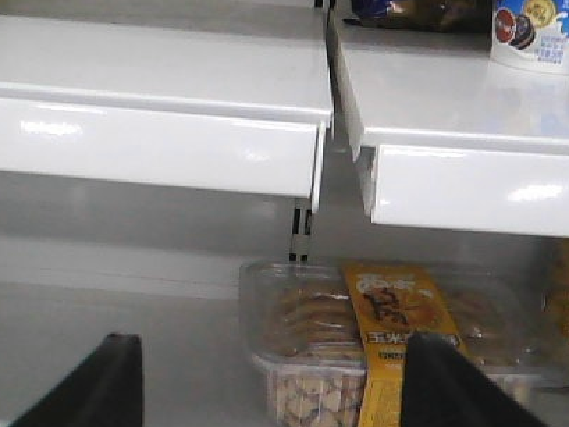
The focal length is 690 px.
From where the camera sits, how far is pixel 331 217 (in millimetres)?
666

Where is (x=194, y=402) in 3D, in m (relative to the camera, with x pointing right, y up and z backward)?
(-0.074, -0.154, -0.562)

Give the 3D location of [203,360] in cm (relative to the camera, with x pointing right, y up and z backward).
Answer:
(-7.2, -13.2, -61.4)

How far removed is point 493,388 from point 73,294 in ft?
2.139

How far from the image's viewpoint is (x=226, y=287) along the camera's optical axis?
27.55 inches

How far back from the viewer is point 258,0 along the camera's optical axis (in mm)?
587

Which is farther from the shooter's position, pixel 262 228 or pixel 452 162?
pixel 262 228

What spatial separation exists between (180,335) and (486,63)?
389mm

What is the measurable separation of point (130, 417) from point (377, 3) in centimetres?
41.9

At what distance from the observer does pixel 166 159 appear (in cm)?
26.7

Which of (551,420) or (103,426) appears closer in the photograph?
(103,426)

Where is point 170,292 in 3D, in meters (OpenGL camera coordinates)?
(-0.117, -0.082, -0.706)

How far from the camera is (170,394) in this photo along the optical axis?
56.9 centimetres

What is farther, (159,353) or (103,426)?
(159,353)

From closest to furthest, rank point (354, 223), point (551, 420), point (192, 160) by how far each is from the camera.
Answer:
point (192, 160), point (551, 420), point (354, 223)

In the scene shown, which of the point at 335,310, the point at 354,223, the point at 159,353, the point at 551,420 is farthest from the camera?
the point at 354,223

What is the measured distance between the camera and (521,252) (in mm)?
665

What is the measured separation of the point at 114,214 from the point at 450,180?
1.600 feet

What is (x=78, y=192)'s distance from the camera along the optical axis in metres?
0.669

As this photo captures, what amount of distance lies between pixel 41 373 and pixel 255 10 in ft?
1.147

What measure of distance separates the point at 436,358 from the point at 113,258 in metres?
0.621

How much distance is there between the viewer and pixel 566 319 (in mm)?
602

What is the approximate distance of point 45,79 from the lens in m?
0.283
